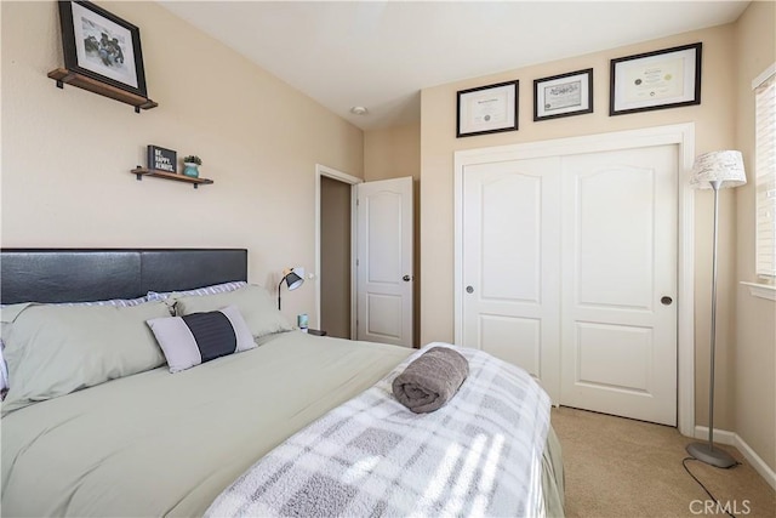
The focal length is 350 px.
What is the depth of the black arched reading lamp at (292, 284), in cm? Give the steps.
Edge pixels: (304, 269), (277, 301)
Physical span ≈ 34.5 cm
Span in pixels = √((304 - 277)² + (301 - 269)²) = 42 px
Distance from the camera = focal length · physical span / span in pixels = 350 · 34.5 / 42 = 287.5 cm
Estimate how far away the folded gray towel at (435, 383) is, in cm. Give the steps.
Edge pixels: (404, 406), (460, 352)
Physical span ≈ 26.6 cm
Span in pixels = √((460 - 404)² + (406 - 352)²) = 78 px
Distance from the camera = focal length · physical span / span in pixels = 350 · 26.6 / 78 = 119.4 cm
